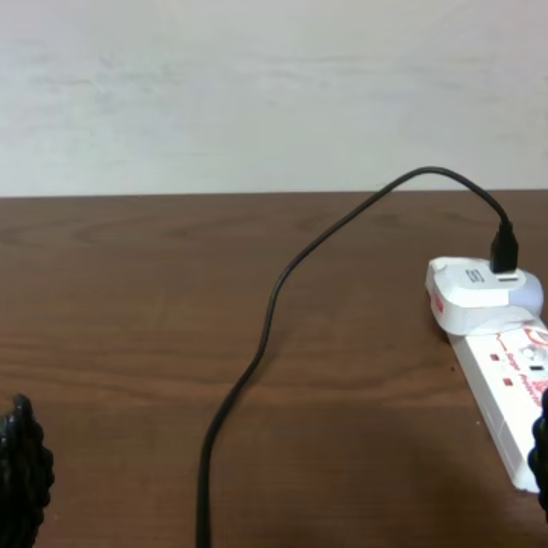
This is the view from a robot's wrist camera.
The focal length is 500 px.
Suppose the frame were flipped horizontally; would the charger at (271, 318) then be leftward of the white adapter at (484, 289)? no
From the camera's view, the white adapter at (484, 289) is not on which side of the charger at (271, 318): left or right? left
